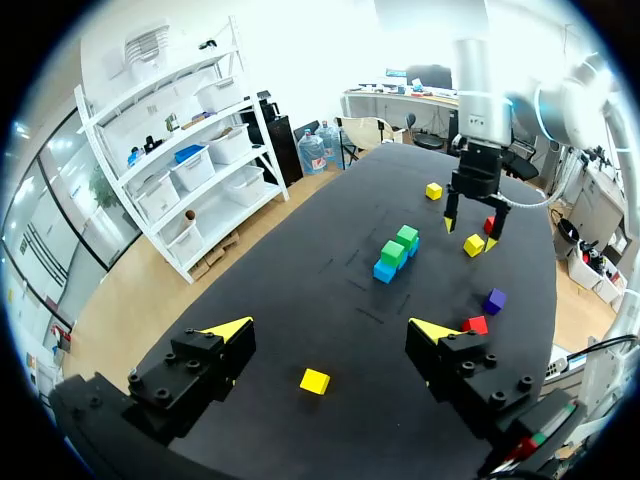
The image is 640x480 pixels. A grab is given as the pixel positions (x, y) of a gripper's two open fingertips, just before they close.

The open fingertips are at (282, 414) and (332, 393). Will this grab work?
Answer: No

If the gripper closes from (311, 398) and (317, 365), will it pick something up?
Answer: Yes

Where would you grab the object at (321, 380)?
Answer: [[300, 376], [333, 388]]

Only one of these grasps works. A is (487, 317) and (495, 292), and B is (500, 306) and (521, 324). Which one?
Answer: A

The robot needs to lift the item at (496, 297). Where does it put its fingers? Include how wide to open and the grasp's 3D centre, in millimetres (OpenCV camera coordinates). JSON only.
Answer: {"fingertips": [[480, 294], [503, 314]], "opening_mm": 61, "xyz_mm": [283, 106, 276]}

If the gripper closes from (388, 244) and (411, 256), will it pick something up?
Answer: No

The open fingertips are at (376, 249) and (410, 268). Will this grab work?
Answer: Yes

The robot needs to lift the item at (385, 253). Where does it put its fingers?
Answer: [[377, 256], [401, 271]]

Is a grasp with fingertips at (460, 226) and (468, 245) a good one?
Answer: No

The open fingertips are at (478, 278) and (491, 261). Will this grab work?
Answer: No

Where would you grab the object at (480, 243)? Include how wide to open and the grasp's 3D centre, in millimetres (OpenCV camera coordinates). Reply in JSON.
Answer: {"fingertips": [[463, 239], [480, 259]], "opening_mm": 60, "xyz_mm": [292, 10, 363]}

